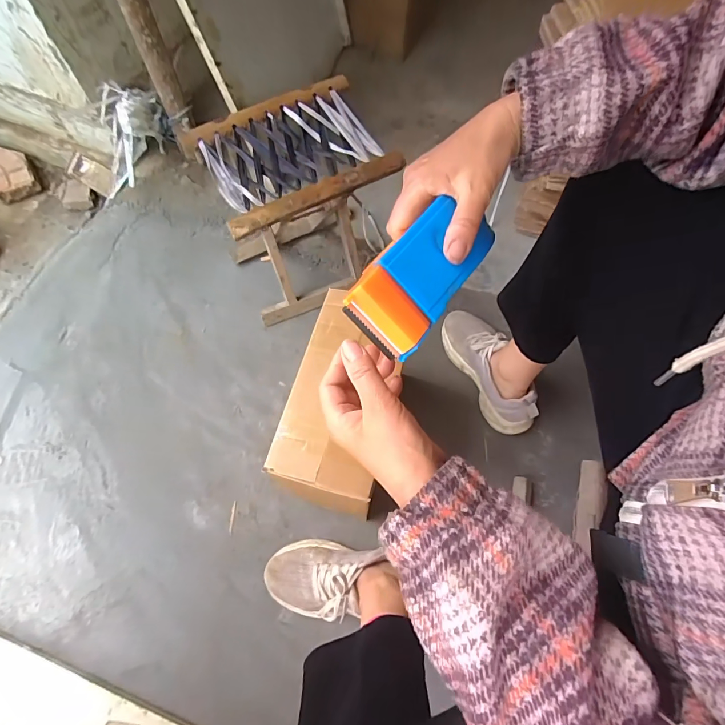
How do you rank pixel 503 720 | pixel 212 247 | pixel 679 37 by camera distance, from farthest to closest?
pixel 212 247 → pixel 679 37 → pixel 503 720

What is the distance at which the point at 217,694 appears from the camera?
1.778 ft

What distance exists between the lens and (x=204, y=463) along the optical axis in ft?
2.259

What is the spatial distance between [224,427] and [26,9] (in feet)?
2.518

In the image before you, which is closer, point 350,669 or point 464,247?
point 464,247

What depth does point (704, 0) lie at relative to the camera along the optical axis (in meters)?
0.261

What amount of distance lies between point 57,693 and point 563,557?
695 mm

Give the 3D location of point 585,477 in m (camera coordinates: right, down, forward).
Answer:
(0.276, 0.143, 0.479)

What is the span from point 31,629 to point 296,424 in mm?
517

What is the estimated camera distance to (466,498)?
0.809 feet

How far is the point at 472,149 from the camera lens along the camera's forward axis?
11.66 inches

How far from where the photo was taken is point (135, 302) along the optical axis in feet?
2.688

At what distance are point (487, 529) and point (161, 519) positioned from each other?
0.598m

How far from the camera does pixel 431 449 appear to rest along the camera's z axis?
0.868ft

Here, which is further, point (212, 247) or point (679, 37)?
point (212, 247)

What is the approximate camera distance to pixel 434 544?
23.7 cm

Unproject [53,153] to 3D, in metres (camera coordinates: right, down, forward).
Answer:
(-0.721, -0.488, 0.984)

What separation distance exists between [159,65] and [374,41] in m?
0.621

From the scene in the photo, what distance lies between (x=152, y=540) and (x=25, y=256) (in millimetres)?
694

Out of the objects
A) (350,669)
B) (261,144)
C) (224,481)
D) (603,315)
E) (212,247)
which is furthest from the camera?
(212,247)

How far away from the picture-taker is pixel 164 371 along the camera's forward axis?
0.750 m

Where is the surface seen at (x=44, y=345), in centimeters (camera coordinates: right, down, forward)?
(-58.5, -3.1, 76.4)

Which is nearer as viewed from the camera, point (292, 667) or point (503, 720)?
point (503, 720)
